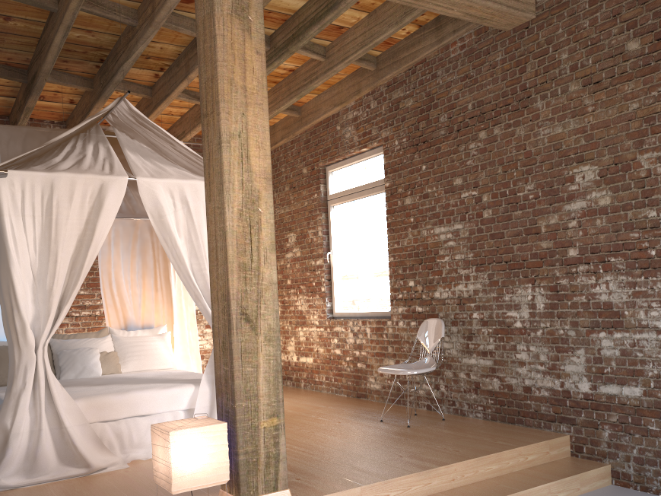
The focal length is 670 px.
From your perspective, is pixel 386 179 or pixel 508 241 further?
pixel 386 179

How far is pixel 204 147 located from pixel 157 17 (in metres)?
1.93

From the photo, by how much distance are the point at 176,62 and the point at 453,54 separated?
265cm

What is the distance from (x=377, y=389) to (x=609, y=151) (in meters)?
3.54

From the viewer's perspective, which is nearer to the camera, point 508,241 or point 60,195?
point 60,195

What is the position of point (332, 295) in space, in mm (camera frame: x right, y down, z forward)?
(30, 563, 7929)

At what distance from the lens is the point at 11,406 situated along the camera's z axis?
4554 mm

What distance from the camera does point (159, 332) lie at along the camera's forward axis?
7.29 metres

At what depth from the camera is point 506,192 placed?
5.44 m

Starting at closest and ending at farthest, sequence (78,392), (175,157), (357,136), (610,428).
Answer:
(610,428) < (78,392) < (175,157) < (357,136)

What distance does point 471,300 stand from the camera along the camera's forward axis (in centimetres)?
578

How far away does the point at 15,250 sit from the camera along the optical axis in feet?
15.3

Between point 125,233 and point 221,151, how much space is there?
396 cm

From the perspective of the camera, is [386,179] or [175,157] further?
[386,179]

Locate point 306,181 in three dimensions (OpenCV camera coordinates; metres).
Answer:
(-0.28, -0.80, 8.30)

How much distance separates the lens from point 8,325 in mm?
4676

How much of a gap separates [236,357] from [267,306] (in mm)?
326

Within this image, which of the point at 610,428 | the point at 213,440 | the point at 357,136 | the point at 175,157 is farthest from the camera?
the point at 357,136

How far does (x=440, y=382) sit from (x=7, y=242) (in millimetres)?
3717

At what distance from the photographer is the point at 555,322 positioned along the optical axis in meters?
4.98

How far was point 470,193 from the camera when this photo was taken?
5809 mm

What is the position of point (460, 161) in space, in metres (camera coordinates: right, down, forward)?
(1.14, -0.76, 5.93)

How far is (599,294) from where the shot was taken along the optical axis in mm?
4646
